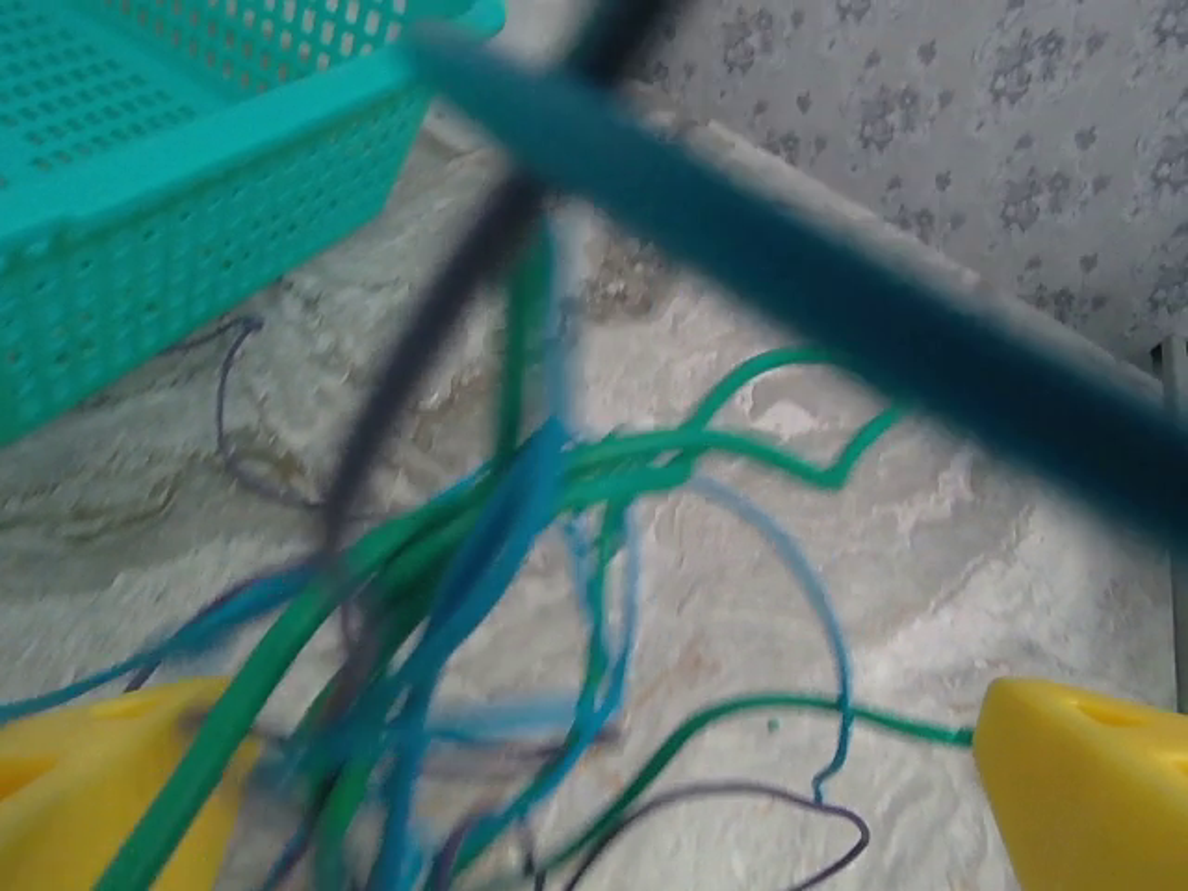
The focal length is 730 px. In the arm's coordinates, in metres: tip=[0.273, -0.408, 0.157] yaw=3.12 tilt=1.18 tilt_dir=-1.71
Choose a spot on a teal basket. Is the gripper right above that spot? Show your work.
Teal basket: at (186, 186)
Where the gripper would land: below the image
Gap right in the image: about -0.101 m
Gap up in the image: about 0.132 m
Image right, in the arm's axes = (cos(yaw), sin(yaw)) = (cos(3.12), sin(3.12)) = (-1.000, 0.022)
Image up, in the arm's axes = (-sin(yaw), cos(yaw)) = (-0.022, -1.000)
Move = gap right * image right + gap up * image up = -0.101 * (-1.000, 0.022) + 0.132 * (-0.022, -1.000) = (0.098, -0.134) m
Target = tip + move = (0.273, -0.408) + (0.098, -0.134) = (0.371, -0.542) m
Length of the move = sqrt(0.098^2 + (-0.134)^2) = 0.166 m
Lined up (within 0.02 m)? 0.166 >= 0.02, so no
